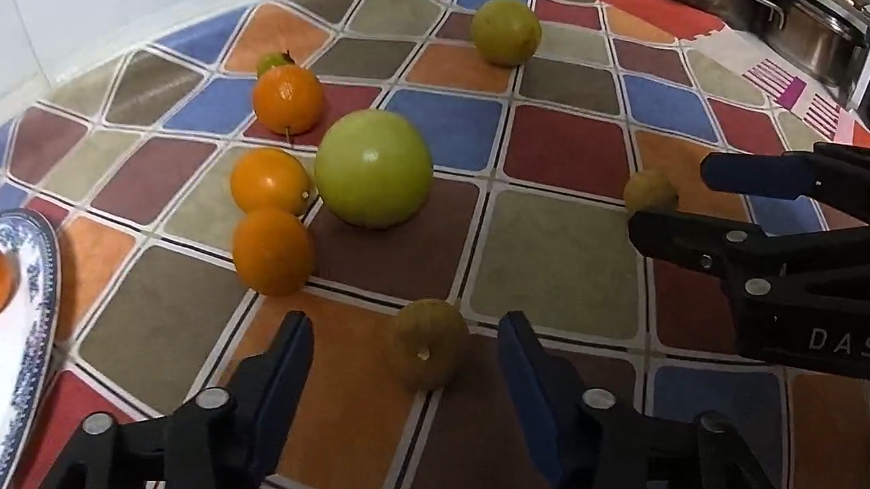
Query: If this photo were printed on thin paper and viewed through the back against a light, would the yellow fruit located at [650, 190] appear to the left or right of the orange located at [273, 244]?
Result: left
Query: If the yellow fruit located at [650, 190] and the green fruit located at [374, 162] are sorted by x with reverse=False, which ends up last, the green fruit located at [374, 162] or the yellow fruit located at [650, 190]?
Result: the yellow fruit
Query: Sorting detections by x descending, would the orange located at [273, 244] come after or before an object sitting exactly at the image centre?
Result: after
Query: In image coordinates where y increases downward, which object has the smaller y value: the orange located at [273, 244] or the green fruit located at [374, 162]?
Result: the green fruit
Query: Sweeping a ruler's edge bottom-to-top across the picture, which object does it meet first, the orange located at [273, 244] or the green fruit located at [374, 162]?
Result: the orange
